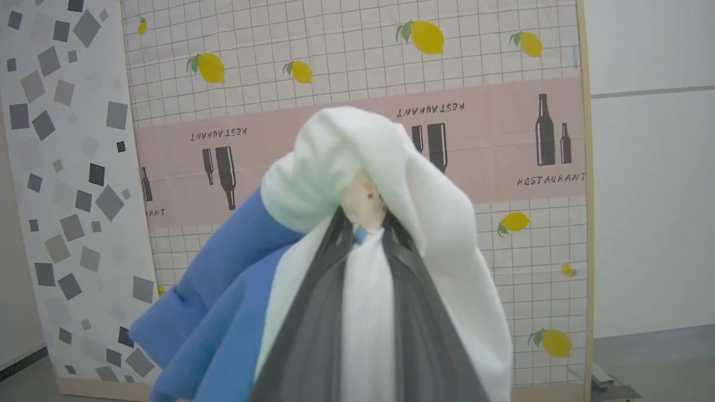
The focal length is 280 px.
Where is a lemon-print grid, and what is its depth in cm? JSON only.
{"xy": [333, 34], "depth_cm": 74.0}
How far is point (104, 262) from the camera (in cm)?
86.9
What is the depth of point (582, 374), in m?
0.755
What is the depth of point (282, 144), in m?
0.778
